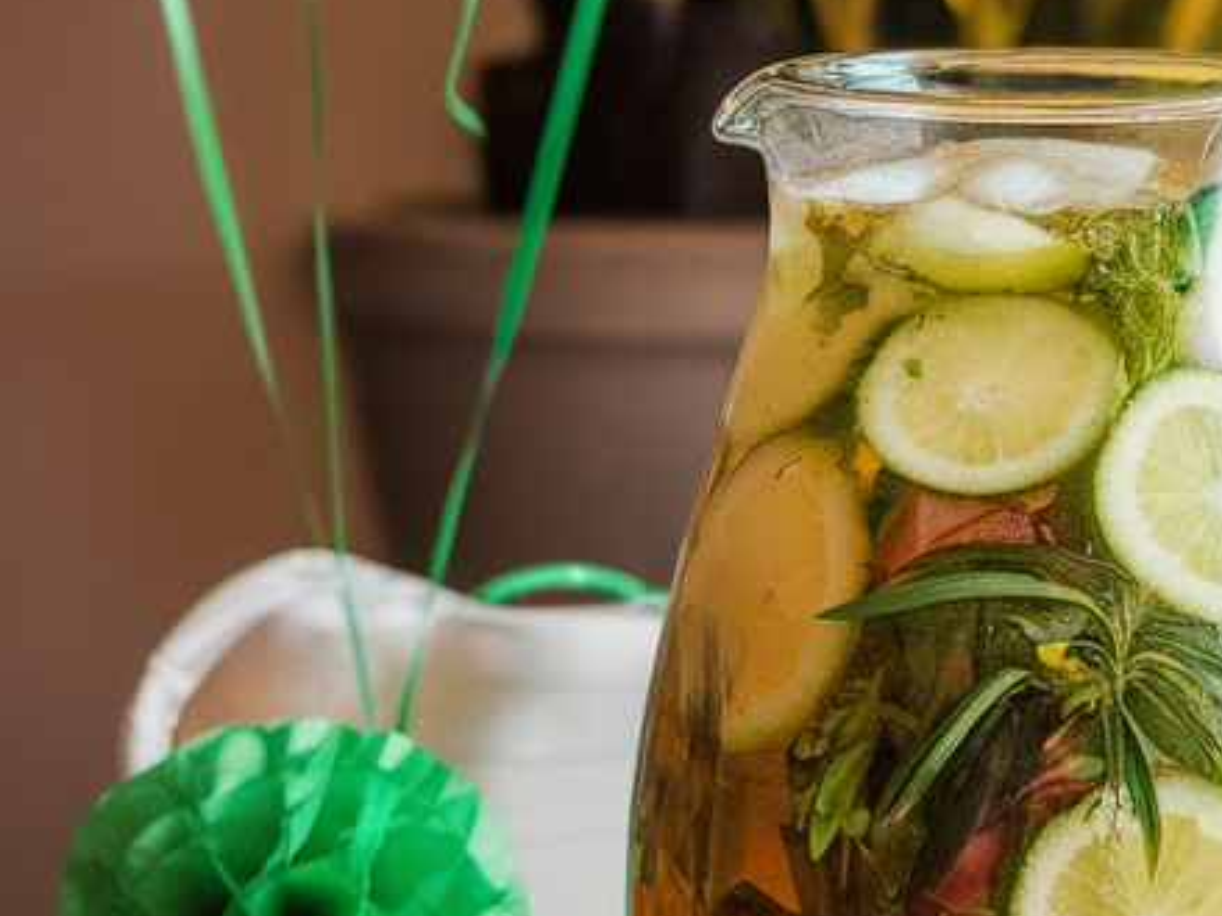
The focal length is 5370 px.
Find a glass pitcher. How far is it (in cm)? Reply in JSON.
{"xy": [1092, 722], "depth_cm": 95.6}
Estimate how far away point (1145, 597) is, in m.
0.964
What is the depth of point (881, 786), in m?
0.958
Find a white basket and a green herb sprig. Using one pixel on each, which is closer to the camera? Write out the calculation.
White basket: at (466, 711), depth ≈ 124.8 cm
Green herb sprig: at (1078, 675), depth ≈ 95.7 cm
Comparison: 95.7 < 124.8
Closer: green herb sprig
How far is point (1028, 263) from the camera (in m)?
0.983
